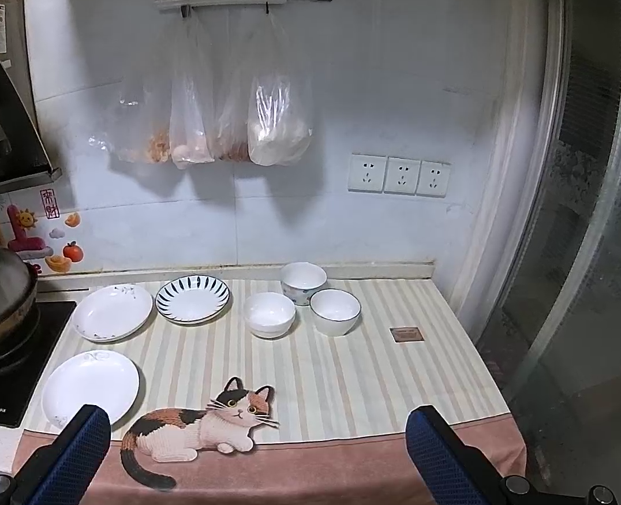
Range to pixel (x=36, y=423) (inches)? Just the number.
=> 18.3
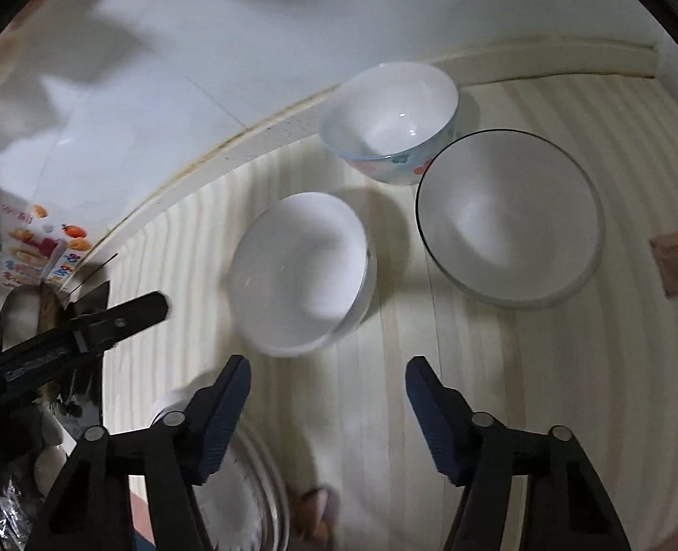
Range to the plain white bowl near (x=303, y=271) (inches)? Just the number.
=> 10.1
